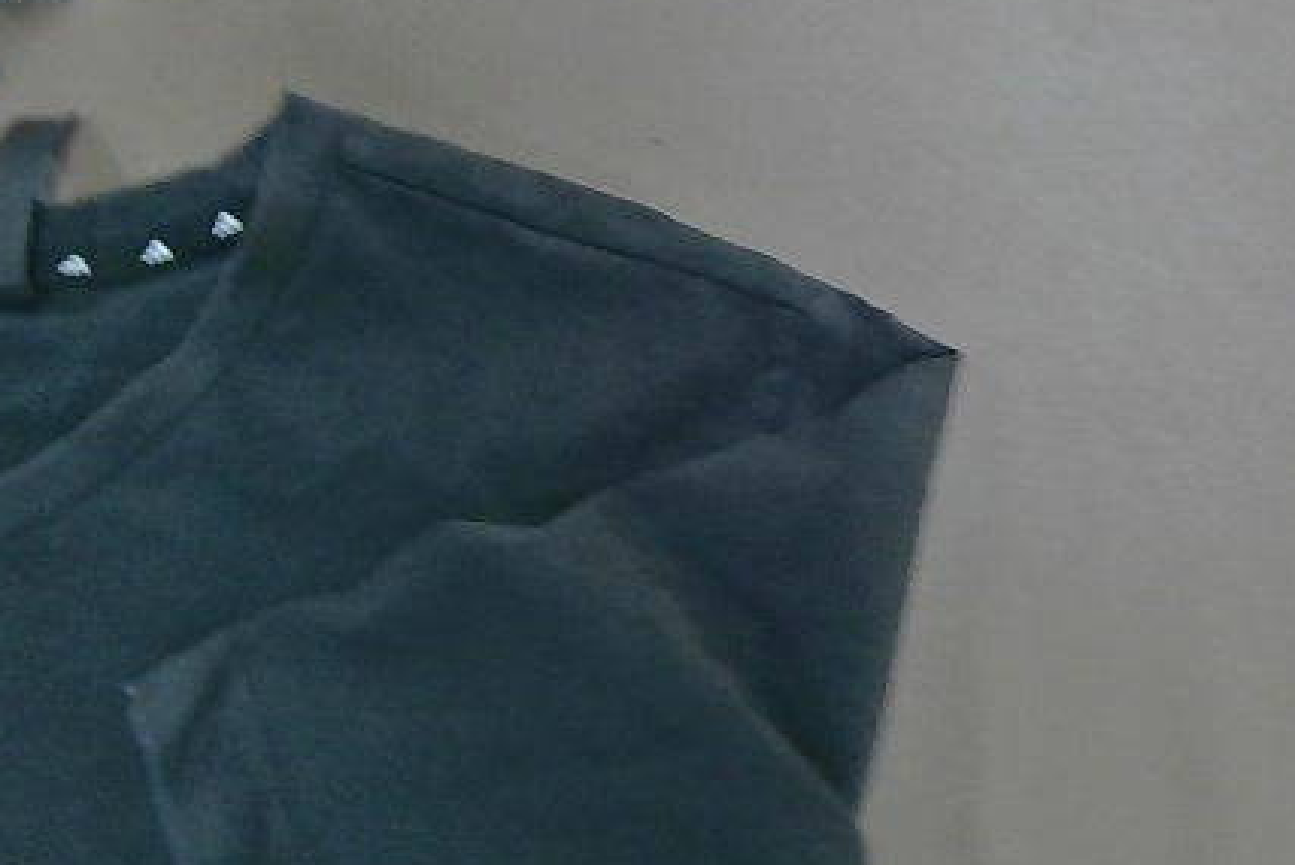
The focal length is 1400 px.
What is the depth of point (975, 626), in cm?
31.2
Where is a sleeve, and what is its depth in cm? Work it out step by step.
Position in the image: (507, 802)
Edge pixels: (141, 746), (871, 746)
Apparent size = 871 - 141 = 730 px
Real size ≈ 16.4 cm
Distance = focal length × real size / apparent size = 1400 × 16.4 / 730 = 31.5 cm
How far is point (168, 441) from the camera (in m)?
0.33
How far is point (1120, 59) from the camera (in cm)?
35.5
